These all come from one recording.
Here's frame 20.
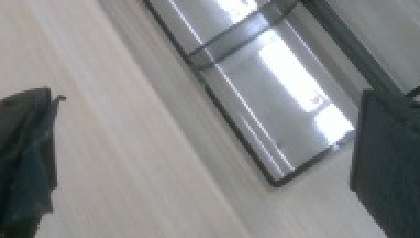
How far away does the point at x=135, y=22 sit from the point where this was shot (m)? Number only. 0.22
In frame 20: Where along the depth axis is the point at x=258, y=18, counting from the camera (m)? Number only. 0.21
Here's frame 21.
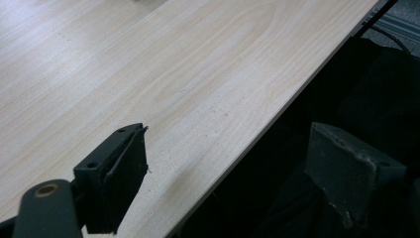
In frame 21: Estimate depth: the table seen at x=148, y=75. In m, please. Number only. 0.16
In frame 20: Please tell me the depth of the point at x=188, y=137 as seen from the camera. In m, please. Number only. 0.21
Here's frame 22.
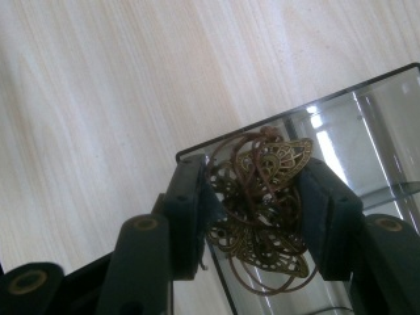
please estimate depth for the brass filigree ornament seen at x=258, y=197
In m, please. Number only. 0.09
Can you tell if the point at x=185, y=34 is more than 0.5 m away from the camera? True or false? false
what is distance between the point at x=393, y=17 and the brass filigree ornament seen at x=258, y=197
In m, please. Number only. 0.16
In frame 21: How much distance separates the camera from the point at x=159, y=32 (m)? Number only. 0.17
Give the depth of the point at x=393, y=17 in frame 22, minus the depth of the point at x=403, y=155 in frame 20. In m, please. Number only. 0.08
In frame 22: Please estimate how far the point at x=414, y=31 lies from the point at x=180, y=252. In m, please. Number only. 0.19
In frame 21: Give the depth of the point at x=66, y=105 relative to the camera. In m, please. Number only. 0.15
